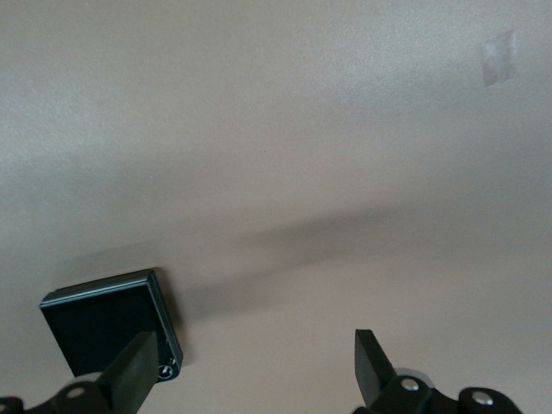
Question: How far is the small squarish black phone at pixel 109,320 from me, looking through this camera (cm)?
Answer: Roughly 22.4 cm

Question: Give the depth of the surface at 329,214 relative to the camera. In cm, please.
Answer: Roughly 23.3 cm

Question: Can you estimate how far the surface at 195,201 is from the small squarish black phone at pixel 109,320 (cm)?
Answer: Roughly 10.0 cm

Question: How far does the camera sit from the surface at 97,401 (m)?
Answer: Roughly 0.099 m

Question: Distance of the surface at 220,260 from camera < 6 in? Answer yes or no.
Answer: No

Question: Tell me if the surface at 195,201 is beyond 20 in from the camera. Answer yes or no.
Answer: No

